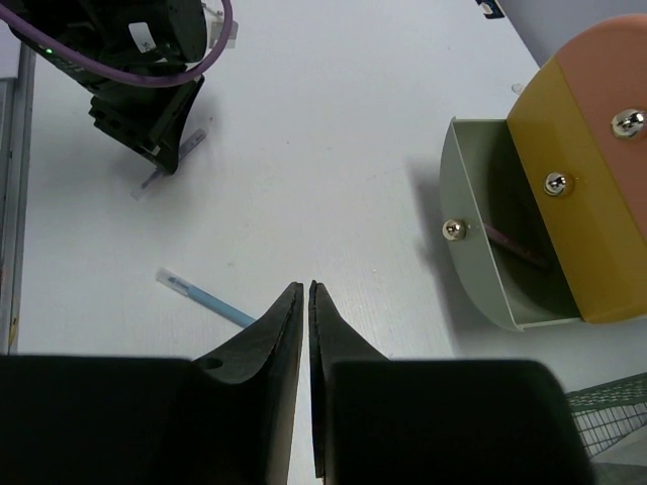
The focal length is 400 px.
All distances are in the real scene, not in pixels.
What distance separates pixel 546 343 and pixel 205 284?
36.2 centimetres

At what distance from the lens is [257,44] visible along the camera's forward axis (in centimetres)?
56.1

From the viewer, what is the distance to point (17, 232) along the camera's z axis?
0.412 meters

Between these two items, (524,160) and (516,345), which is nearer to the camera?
(524,160)

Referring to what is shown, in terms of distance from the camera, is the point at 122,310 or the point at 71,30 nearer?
the point at 71,30

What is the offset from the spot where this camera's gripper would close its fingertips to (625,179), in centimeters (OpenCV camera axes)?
(21.9, -6.5, 12.6)

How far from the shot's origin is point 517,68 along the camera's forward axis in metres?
0.591

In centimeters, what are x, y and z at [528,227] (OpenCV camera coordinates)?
(22.7, -2.3, 43.6)

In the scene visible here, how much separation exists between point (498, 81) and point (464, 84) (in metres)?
0.056

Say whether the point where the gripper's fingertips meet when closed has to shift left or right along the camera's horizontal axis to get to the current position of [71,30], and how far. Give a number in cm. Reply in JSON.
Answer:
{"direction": "left", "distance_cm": 16.2}

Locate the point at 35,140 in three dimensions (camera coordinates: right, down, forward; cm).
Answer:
(-34.0, -12.7, 46.2)

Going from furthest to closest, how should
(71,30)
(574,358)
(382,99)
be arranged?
(382,99), (574,358), (71,30)

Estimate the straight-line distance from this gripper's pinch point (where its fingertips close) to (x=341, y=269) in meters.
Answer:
0.280

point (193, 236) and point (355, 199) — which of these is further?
point (355, 199)

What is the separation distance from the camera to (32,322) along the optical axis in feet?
1.232

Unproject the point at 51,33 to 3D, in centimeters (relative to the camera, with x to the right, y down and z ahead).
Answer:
(-18.0, -14.2, 25.8)

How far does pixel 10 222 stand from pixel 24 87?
0.645ft

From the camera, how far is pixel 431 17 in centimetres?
62.4

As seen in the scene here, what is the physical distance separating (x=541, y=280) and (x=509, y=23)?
46.4 centimetres

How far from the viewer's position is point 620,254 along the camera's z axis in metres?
0.288

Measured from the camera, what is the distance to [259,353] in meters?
0.082

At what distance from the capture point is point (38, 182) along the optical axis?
1.442ft

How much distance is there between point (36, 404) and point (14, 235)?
0.485m

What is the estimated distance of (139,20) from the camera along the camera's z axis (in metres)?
0.254

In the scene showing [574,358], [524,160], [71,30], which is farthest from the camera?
[574,358]

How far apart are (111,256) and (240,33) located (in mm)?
369

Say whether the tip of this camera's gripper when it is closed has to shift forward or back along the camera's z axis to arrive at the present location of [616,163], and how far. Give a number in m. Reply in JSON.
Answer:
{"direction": "forward", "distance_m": 0.131}
